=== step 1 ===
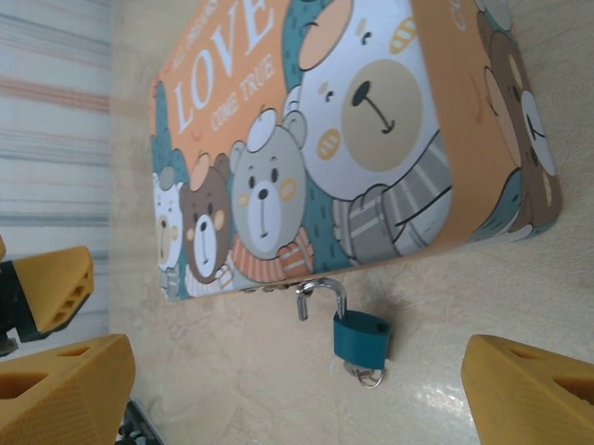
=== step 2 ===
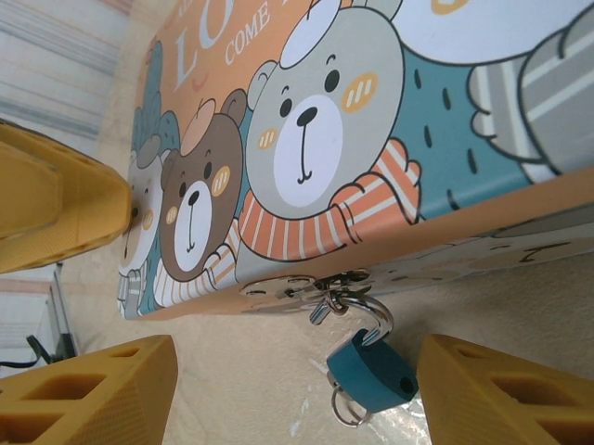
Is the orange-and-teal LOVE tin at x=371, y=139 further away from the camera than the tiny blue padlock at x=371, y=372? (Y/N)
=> N
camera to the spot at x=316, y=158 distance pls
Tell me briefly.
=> It's about 2.7 in away.
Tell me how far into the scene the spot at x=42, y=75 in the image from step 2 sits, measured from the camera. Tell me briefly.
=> 22.9 in, roughly.
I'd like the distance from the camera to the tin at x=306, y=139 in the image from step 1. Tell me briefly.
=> I'd say 4.0 in.
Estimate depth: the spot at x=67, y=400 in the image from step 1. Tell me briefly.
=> Its depth is about 2.8 in.
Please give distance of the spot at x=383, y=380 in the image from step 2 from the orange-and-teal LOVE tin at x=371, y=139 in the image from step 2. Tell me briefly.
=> Somewhere around 3.1 in.
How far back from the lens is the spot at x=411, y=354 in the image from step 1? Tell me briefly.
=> I'd estimate 6.3 in.
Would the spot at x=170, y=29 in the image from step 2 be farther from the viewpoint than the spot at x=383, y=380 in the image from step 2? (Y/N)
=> Y
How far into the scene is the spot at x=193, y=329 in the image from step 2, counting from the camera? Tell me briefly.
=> It's 9.5 in away.
